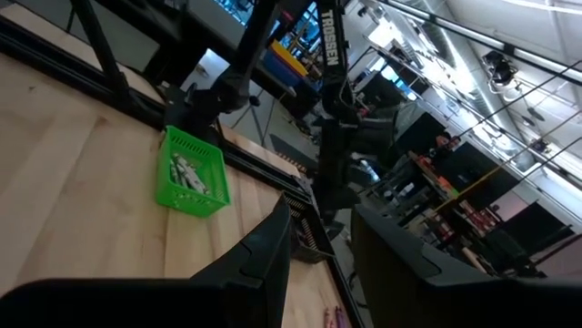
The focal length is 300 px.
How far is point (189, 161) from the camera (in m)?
0.566
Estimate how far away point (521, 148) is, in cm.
435.3
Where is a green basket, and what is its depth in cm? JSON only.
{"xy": [178, 197], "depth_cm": 45.2}
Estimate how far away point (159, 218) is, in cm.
43.6
